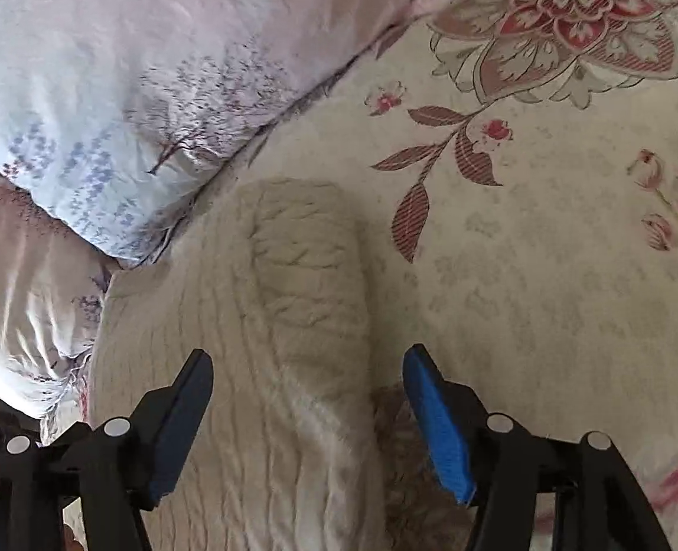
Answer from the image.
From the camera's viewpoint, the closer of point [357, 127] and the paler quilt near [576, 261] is the paler quilt near [576, 261].
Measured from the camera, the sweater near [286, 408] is 12 cm away.
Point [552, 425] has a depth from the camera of 10 cm.
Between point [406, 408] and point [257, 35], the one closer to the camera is point [406, 408].
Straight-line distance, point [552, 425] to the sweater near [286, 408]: 9 cm.
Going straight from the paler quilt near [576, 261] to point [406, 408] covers 9 cm.
